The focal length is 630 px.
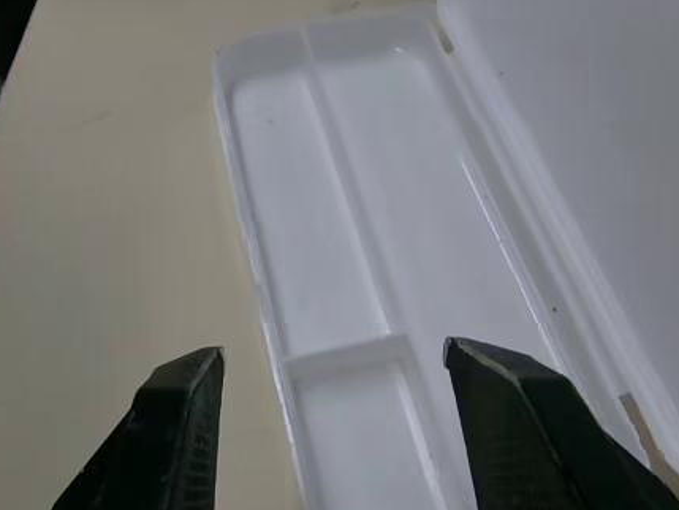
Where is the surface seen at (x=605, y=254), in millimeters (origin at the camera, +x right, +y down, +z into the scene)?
(75, 0, 185)

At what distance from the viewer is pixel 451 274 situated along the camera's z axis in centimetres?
20.0

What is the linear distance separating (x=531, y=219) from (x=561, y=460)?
0.487 ft

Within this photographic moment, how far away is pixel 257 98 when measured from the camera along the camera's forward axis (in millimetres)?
238

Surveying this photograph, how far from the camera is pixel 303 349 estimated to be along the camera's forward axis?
0.605 feet

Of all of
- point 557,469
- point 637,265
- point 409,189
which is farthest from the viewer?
point 409,189

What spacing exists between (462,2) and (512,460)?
0.201m

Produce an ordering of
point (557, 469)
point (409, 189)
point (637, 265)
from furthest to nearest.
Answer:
point (409, 189)
point (637, 265)
point (557, 469)

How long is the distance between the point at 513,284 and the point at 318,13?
144 millimetres

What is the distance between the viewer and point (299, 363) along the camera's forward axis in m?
0.179

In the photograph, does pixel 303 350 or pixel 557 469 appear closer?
pixel 557 469

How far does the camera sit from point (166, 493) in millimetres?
62

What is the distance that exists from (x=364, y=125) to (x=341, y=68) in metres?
0.030

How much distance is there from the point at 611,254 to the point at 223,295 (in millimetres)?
114

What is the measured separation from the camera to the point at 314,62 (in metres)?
0.247

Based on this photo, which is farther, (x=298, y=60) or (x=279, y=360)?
(x=298, y=60)

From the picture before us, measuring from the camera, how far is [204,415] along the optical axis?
83 millimetres

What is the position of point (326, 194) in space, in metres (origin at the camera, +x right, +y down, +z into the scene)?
(-0.005, -0.021, 0.217)

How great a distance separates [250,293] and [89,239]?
60 millimetres

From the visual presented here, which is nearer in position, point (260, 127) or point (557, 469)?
point (557, 469)

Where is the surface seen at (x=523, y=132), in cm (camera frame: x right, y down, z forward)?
(6.0, -4.0, 21.4)

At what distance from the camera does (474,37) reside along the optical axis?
235 millimetres

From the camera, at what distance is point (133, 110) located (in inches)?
9.34
